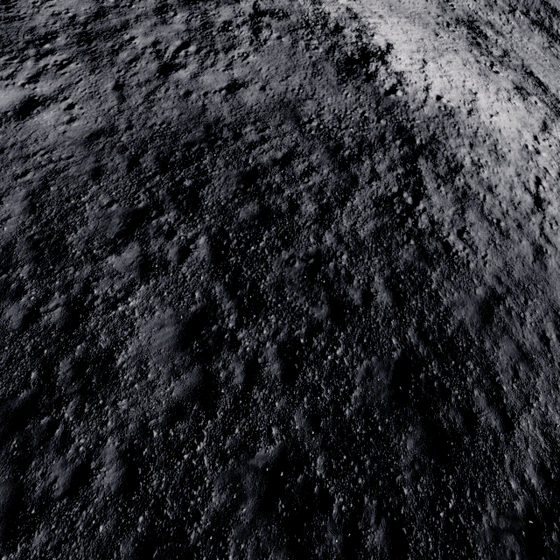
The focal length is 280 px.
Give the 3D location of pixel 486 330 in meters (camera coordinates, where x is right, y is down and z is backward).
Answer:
(6.45, 1.57, -8.76)

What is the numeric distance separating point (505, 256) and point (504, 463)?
23.6ft

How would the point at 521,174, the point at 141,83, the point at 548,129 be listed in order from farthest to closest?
the point at 548,129 → the point at 521,174 → the point at 141,83

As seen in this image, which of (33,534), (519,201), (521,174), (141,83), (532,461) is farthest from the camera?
(521,174)

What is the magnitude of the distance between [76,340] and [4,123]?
865 centimetres

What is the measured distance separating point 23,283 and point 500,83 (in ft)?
108

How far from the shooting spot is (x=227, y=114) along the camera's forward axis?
11.9m

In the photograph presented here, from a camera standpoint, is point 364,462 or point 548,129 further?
point 548,129

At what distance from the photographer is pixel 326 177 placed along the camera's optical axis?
11078 millimetres

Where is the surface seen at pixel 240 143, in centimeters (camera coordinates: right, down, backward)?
(-159, -547, -1119)

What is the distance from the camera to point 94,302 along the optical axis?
7.61 meters

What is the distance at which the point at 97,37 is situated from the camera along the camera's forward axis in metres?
12.6

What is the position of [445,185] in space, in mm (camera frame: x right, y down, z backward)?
(7245, -4148, -12234)

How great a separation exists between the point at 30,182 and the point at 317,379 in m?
10.8

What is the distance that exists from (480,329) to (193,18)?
19.7 m

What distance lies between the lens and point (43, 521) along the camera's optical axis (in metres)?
5.53

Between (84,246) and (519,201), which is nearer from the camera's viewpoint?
(84,246)

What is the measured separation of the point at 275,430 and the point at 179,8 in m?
20.6

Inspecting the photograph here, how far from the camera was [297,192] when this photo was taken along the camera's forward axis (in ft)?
34.3

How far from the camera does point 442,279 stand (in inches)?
374

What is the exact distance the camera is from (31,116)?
33.0ft

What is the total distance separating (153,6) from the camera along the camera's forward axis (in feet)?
47.5

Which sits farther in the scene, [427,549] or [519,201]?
[519,201]
